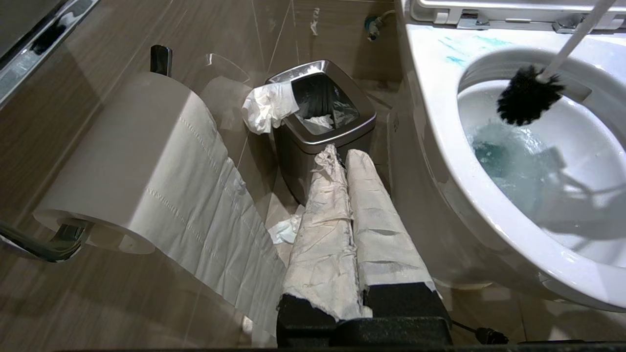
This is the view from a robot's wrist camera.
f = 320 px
> Would a camera move just long enough to touch the tissue be too short to touch the toilet paper roll?
No
> Suppose you list the objects from nearest to farthest relative to the camera. Is the tissue listed later than the toilet paper roll?
Yes
> If I put my fingers on the right side of the toilet paper roll, from the camera's view, are they between the toilet paper roll and the tissue?
Yes
> If you traced a finger across the picture starting from its left side, would it hit the toilet paper roll after the tissue?
No
> If your eyes travel down the frame, which of the toilet paper roll or the tissue is the final one they meet?
The toilet paper roll
